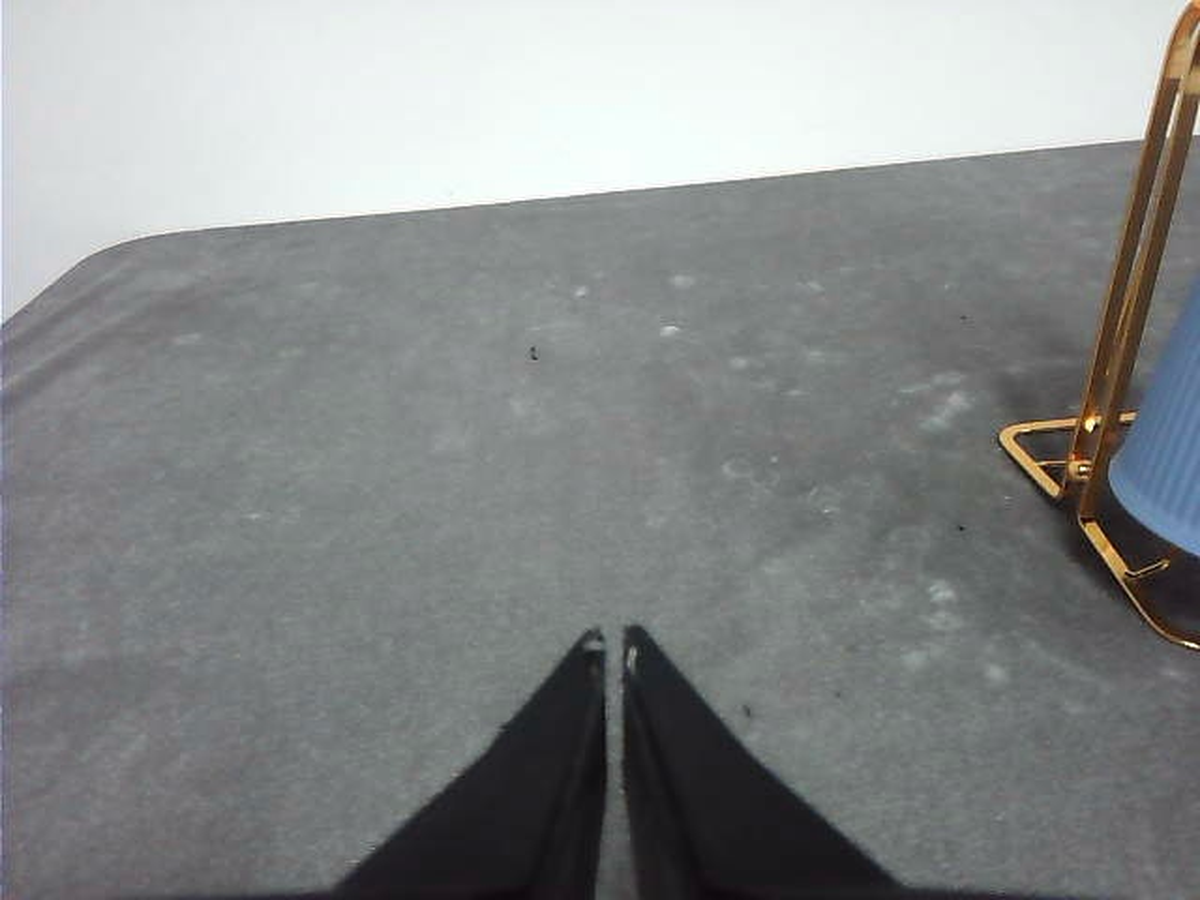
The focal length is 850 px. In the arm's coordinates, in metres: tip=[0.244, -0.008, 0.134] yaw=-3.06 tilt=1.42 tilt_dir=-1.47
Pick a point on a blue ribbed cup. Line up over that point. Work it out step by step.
Blue ribbed cup: at (1155, 464)
Where the gripper would land: below the image
Gap right in the image ~ 0.141 m
Gap up in the image ~ 0.105 m
Image right, in the arm's axes = (cos(yaw), sin(yaw)) = (cos(-3.06), sin(-3.06)) = (-0.997, -0.082)
Image up, in the arm's axes = (-sin(yaw), cos(yaw)) = (0.082, -0.997)
Move = gap right * image right + gap up * image up = 0.141 * (-0.997, -0.082) + 0.105 * (0.082, -0.997) = (-0.132, -0.116) m
Goal = tip + move = (0.244, -0.008) + (-0.132, -0.116) = (0.112, -0.124) m
Length of the move = sqrt((-0.132)**2 + (-0.116)**2) = 0.176 m
Lined up before moving (within 0.02 m)? 0.176 >= 0.02, so no
